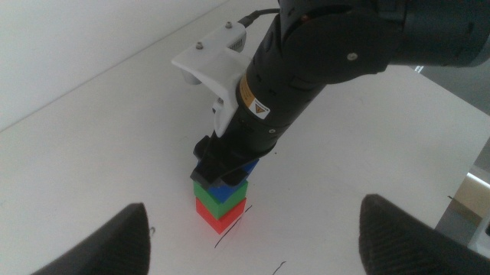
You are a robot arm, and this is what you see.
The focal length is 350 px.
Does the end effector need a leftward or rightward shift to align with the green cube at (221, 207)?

Left

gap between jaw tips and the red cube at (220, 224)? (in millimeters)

368 mm

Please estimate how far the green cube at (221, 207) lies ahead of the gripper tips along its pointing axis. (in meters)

0.265 m

